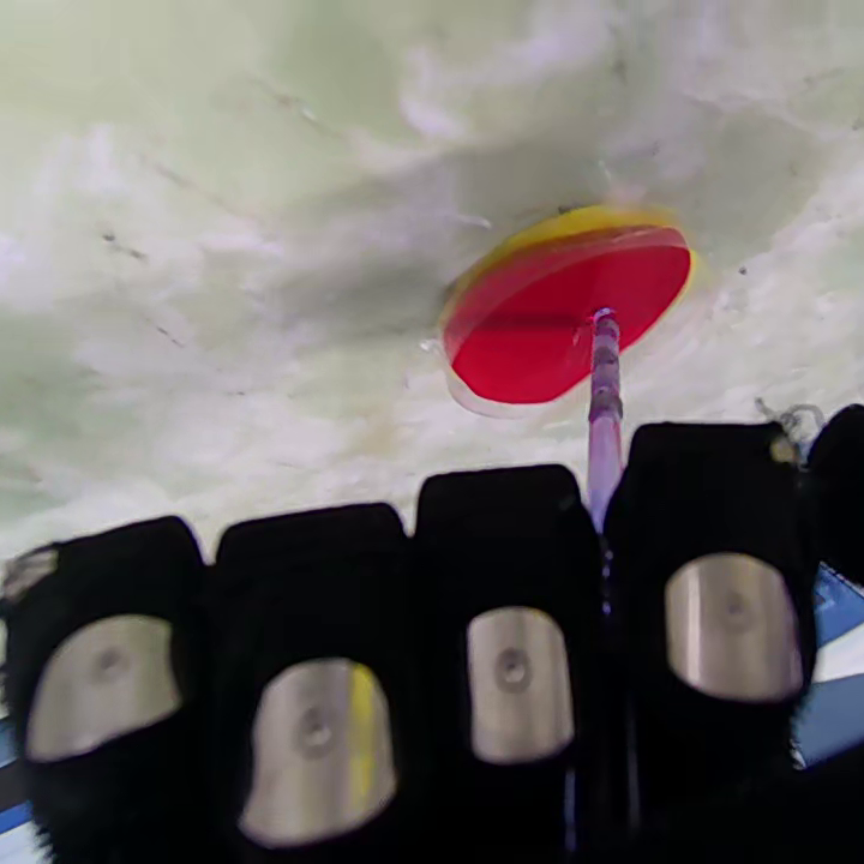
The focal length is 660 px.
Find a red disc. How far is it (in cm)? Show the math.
Pixel: (521, 319)
Endpoints: (459, 377), (673, 229)
Span in the image = sqrt((673 - 459)**2 + (377 - 229)**2) = 260 px
Physical span ~ 7.5 cm
Depth = focal length * physical span / span in the image = 660 * 7.5 / 260 = 19.0 cm
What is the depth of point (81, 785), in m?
0.062
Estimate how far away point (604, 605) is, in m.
0.073
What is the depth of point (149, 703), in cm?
6.5
